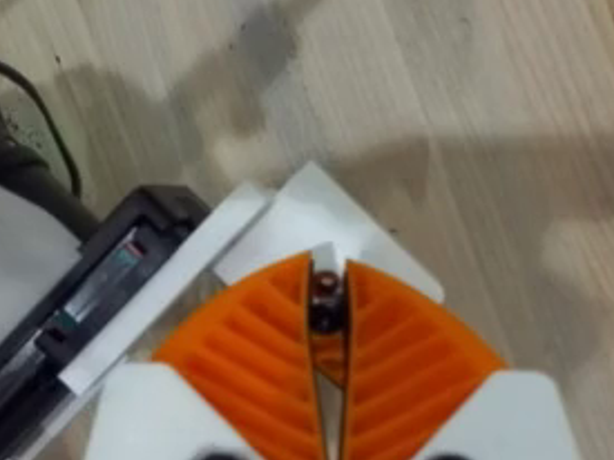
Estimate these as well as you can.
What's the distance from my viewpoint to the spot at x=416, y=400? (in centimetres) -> Roughly 13.3 centimetres
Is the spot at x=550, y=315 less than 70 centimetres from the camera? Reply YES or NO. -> YES
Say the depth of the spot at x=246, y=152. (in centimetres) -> Roughly 39.6 centimetres
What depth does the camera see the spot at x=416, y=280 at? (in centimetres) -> Roughly 21.9 centimetres
